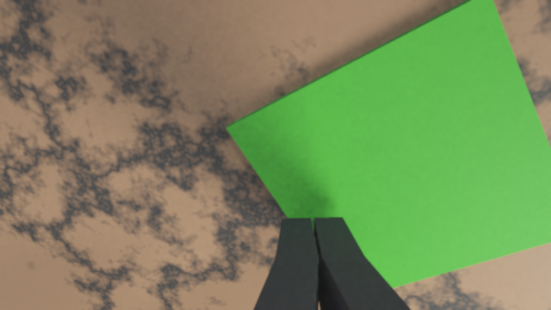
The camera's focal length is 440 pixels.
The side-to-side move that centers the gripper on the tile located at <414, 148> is 1.2 inches right.
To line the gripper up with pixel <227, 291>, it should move 1.3 inches left and 1.3 inches down.
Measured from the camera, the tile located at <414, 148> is 5.2 inches away.
